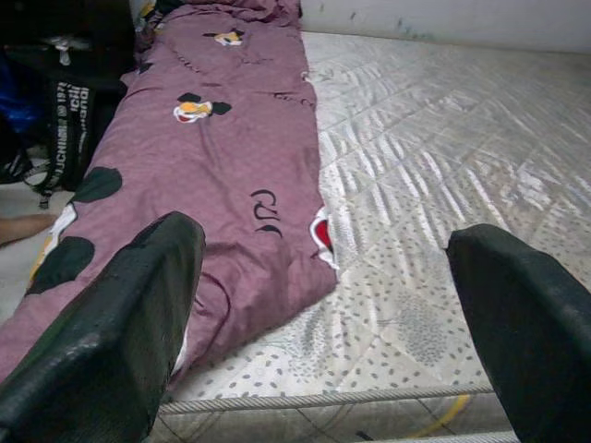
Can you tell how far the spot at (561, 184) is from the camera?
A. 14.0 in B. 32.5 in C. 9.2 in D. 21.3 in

B. 32.5 in

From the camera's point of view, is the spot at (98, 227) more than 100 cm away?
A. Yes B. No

B. No

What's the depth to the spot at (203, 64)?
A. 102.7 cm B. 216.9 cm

A. 102.7 cm

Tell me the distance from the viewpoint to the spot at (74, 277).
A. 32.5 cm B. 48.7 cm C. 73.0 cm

B. 48.7 cm

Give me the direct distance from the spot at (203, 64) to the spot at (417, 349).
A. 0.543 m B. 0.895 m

B. 0.895 m

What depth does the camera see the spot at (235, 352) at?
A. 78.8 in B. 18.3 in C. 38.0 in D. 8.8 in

B. 18.3 in

